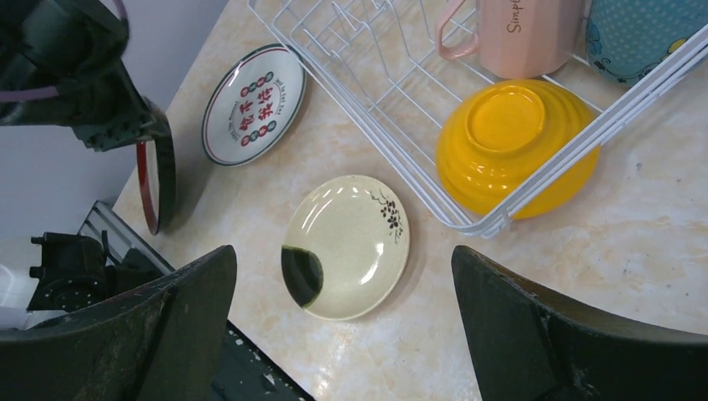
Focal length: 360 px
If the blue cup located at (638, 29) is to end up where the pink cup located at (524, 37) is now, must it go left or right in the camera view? left
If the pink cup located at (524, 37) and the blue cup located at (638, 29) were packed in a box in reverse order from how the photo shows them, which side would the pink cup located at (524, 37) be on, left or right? right
